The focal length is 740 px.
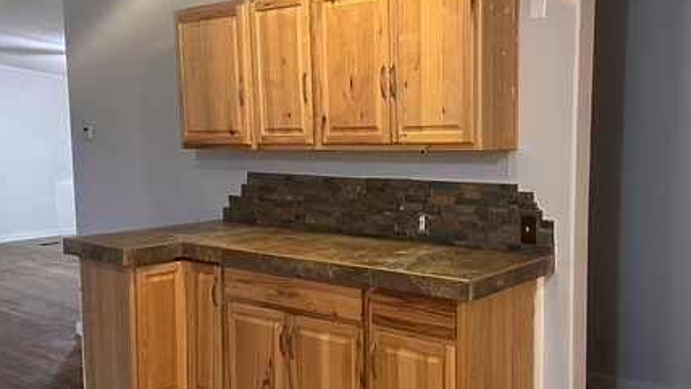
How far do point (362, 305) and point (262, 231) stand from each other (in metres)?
1.11

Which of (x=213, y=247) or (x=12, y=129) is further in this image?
(x=12, y=129)

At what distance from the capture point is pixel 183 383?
3.44 metres

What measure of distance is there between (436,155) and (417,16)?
0.63 metres

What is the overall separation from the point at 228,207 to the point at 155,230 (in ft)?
1.49

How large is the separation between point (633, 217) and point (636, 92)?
2.01 feet

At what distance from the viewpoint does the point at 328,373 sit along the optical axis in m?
2.83

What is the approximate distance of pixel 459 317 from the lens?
2408 mm

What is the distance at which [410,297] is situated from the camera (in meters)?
2.54

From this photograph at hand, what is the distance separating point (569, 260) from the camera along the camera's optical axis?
9.12 ft

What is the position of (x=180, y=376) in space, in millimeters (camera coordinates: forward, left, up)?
(3434, 747, -830)

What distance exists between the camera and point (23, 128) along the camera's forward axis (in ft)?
33.4

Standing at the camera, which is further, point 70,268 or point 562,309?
point 70,268

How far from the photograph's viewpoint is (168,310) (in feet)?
11.1

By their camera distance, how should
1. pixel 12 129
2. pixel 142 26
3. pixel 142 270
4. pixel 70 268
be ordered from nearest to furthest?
1. pixel 142 270
2. pixel 142 26
3. pixel 70 268
4. pixel 12 129

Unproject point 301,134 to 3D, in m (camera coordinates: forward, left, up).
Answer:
(3.34, 0.19, 0.26)

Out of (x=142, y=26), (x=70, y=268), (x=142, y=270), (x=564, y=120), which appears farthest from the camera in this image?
(x=70, y=268)

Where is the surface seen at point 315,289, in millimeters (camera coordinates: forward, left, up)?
(2844, 112, -363)

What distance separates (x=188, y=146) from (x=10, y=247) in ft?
21.1

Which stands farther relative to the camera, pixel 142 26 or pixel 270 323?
pixel 142 26

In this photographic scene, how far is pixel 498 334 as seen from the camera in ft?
8.49

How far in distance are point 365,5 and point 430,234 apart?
0.99 meters

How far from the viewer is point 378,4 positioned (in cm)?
295
